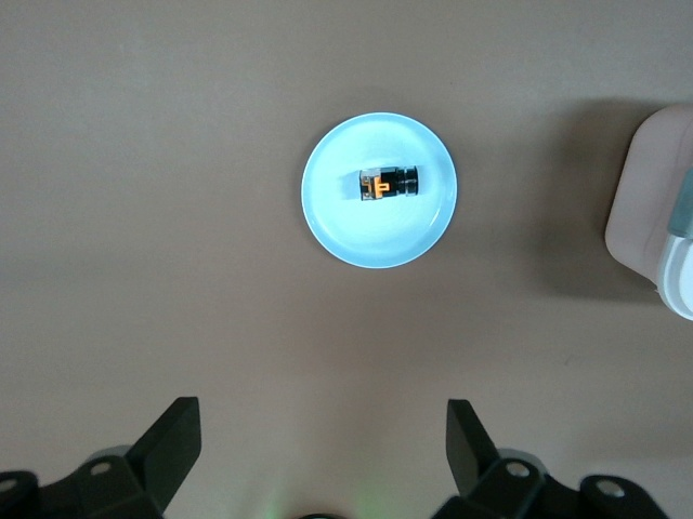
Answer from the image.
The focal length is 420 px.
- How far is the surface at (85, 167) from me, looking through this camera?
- approx. 19.6 in
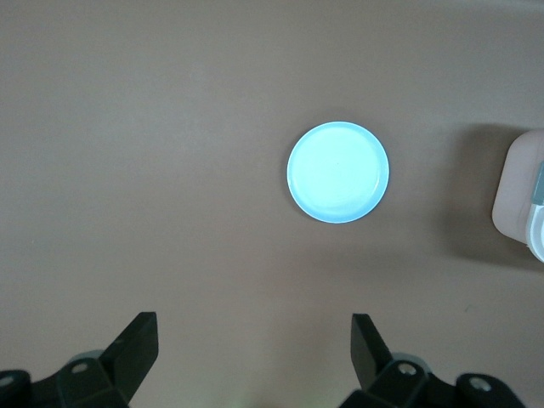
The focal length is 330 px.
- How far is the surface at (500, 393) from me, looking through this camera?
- approx. 3.6 in
